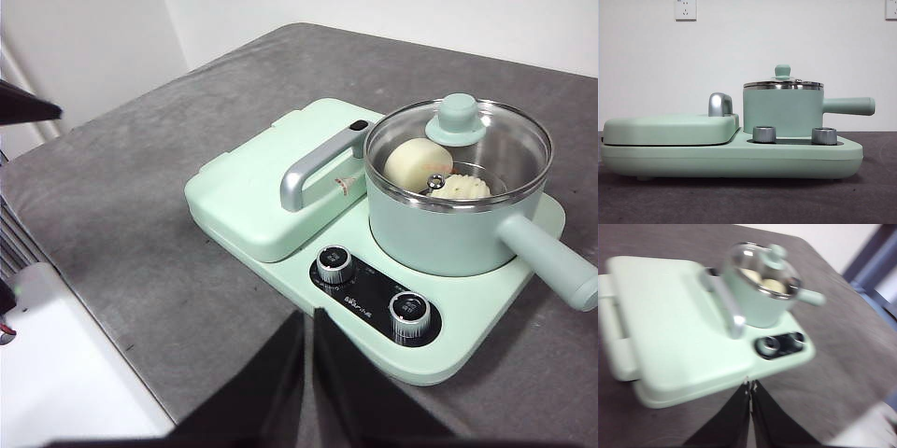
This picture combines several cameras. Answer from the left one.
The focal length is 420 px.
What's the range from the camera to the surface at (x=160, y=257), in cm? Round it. About 53 cm.
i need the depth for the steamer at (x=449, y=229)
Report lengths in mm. Maybe 343 mm.
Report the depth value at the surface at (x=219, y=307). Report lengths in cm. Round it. 46 cm or so.
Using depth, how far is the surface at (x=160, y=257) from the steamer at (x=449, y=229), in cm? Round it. Roughly 36 cm in a straight line.
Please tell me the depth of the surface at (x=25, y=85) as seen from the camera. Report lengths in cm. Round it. Around 130 cm.
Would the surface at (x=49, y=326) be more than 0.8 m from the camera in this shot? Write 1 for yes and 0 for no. 0
